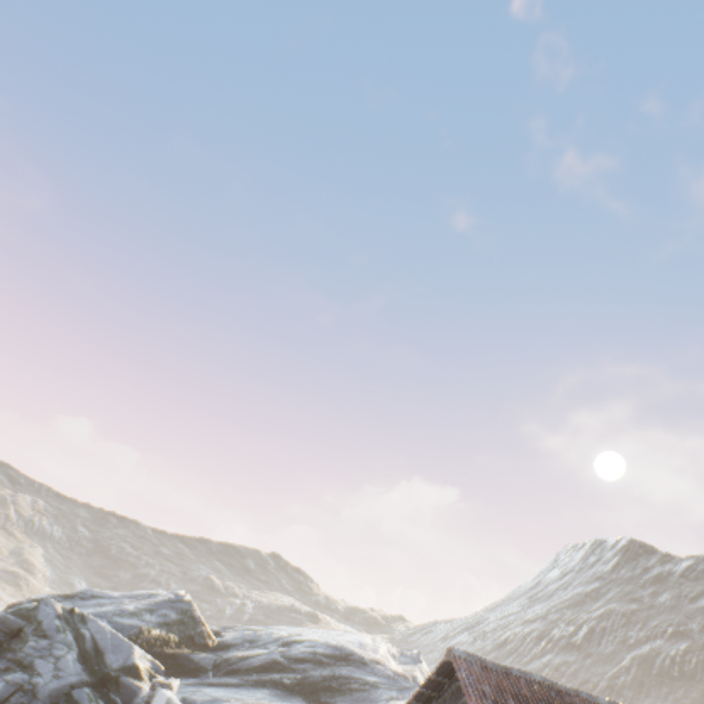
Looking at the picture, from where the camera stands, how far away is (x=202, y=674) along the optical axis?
26232mm

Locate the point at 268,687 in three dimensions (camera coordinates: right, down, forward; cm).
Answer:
(-387, 1668, 2564)

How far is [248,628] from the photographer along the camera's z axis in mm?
34950

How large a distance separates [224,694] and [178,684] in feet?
6.57

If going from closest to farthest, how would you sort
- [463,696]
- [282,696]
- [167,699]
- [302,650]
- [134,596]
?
[463,696] < [167,699] < [282,696] < [302,650] < [134,596]

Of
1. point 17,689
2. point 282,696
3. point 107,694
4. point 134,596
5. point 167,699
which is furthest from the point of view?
point 134,596

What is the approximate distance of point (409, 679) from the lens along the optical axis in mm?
28318

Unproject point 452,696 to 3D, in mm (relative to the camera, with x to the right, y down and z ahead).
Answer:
(2633, 9040, 13123)

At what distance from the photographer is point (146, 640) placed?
26351 millimetres

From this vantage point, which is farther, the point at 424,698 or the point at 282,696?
the point at 282,696

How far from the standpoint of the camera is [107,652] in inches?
840

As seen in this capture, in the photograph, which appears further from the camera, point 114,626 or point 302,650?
point 302,650

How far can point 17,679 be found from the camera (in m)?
18.9

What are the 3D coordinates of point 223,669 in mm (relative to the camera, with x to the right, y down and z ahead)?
(-6319, 16413, 26955)

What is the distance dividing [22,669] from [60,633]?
1919 mm

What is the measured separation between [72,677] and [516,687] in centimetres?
1578

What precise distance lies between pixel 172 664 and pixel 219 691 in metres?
3.35

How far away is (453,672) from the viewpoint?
43.7ft

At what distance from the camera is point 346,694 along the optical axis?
26.1 m

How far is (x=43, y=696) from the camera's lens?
1854 cm

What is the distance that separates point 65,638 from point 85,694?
2545 mm

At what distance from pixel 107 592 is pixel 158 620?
186 inches
